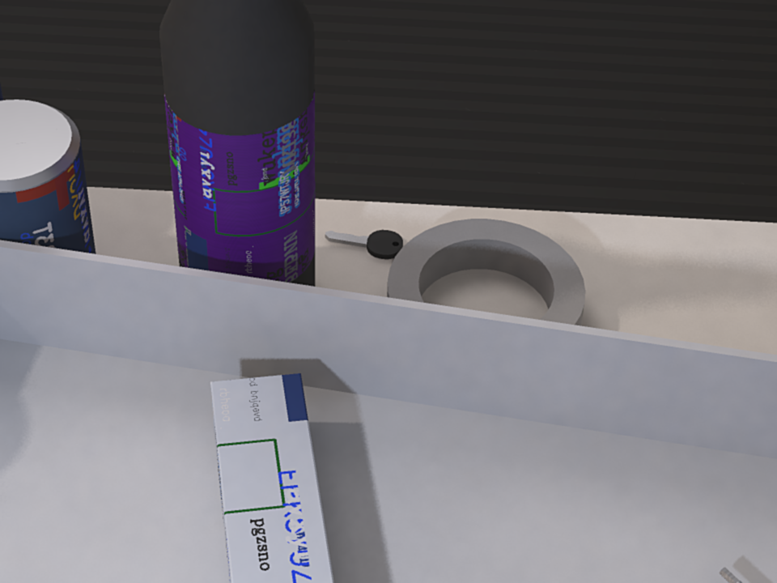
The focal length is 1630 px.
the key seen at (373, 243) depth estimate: 37.8 inches
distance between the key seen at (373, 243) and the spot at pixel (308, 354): 4.8 inches
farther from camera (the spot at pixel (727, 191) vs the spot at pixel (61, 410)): the spot at pixel (727, 191)
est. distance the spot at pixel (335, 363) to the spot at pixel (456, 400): 2.7 inches
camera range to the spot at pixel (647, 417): 33.4 inches
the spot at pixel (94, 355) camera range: 35.1 inches
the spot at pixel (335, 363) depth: 34.0 inches
